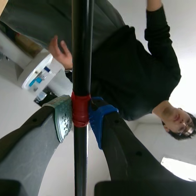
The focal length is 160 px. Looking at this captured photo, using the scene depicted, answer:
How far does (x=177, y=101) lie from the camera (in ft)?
5.877

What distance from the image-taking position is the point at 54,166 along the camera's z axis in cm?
224.9

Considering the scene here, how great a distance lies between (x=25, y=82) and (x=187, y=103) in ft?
5.891

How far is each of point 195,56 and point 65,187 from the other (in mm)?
2307

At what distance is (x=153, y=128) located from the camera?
2.421m

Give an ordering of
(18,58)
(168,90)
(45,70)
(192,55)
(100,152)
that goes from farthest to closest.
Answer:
(100,152), (45,70), (18,58), (192,55), (168,90)

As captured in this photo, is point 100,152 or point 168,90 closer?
point 168,90

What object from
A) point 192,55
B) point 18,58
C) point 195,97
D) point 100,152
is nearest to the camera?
point 192,55

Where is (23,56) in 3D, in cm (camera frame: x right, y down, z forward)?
(-87.9, -48.4, 185.6)

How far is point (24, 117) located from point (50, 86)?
58.4cm

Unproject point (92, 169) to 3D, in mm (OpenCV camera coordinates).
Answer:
(-80, 1109, 2479)

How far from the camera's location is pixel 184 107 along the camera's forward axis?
1.784 m

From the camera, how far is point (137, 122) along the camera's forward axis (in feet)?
9.184

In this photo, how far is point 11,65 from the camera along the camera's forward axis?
6.592ft

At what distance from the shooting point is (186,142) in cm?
182.8

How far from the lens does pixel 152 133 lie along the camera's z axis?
236.6cm

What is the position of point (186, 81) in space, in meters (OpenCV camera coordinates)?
(0.831, -0.156, 1.509)

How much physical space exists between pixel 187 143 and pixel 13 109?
211.4cm

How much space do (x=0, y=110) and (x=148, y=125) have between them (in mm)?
2122

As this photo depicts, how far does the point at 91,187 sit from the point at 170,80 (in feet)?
7.438

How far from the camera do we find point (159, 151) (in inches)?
80.09

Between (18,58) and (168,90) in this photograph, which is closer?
(168,90)
